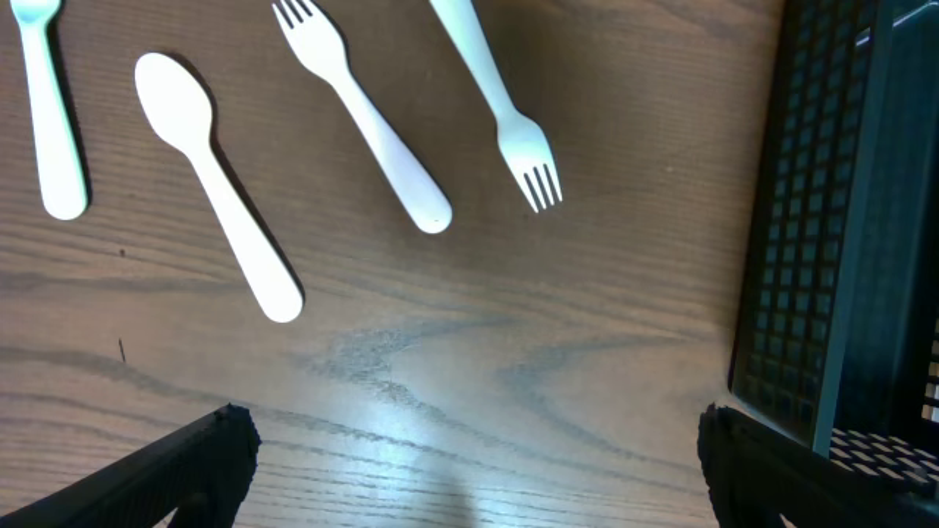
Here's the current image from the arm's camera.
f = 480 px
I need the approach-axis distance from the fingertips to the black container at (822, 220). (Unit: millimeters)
About 134 millimeters

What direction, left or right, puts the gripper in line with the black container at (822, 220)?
Right

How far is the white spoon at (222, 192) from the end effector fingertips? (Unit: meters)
About 0.23 meters

